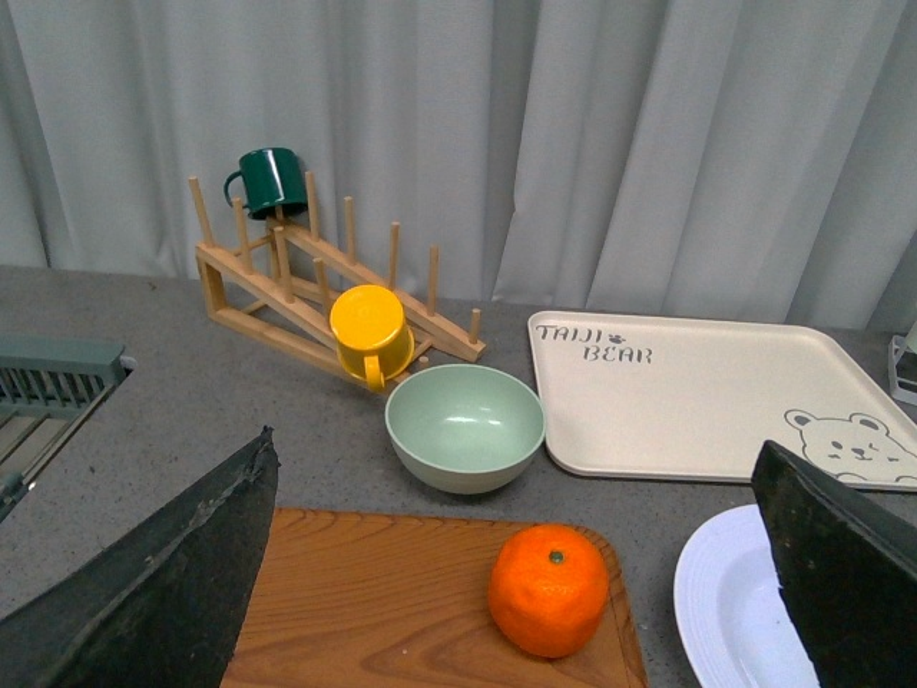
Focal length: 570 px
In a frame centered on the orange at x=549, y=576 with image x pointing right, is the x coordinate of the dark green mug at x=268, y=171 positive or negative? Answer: negative
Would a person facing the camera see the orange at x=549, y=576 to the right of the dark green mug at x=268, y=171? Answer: no
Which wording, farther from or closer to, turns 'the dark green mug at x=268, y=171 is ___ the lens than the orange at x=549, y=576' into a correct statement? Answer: farther from
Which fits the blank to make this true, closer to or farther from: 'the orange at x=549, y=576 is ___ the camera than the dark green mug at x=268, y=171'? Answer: closer to
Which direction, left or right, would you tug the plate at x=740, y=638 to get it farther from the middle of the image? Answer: right
